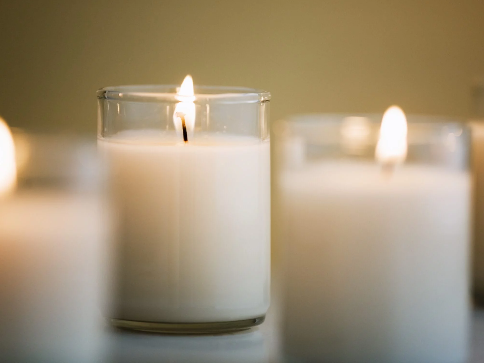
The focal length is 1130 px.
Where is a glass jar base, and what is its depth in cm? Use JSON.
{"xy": [188, 326], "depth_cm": 35.3}
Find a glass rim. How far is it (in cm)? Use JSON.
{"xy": [374, 119], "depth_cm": 33.5}
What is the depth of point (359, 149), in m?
0.323
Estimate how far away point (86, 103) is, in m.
0.469
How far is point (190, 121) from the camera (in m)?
0.355
